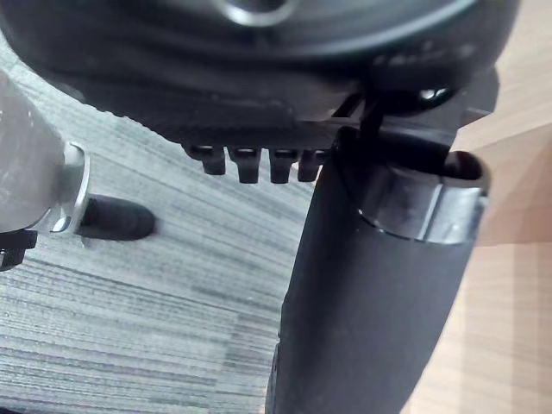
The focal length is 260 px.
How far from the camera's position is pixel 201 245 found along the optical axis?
49.8cm

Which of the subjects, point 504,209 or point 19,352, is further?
point 504,209

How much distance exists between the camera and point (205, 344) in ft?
1.57

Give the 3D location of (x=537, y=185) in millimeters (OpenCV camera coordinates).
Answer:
(363, -50, 370)

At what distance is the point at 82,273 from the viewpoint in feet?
1.33

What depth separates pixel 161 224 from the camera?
0.47 meters

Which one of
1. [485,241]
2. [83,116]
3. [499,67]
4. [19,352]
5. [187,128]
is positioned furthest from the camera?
[485,241]

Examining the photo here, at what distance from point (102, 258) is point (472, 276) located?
76.6cm

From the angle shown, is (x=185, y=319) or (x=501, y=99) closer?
(x=501, y=99)

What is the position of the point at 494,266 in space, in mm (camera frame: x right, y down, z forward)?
(468, 106, 580)

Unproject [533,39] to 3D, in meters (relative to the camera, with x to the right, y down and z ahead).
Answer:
(0.232, -0.170, 0.235)

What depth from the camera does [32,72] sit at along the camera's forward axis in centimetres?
40.8

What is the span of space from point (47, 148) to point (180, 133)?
0.471 ft

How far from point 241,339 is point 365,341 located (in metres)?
0.52

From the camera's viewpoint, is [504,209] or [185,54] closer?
[185,54]

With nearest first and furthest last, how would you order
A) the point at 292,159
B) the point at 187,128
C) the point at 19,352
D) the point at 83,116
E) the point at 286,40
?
1. the point at 286,40
2. the point at 187,128
3. the point at 292,159
4. the point at 19,352
5. the point at 83,116

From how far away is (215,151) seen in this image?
4.60 inches

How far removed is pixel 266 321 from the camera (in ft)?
1.78

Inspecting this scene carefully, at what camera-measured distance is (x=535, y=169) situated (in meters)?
0.34

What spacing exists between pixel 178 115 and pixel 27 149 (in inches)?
5.82

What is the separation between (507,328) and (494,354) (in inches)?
2.40

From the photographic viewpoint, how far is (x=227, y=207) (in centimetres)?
53.3

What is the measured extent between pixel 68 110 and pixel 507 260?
893 mm
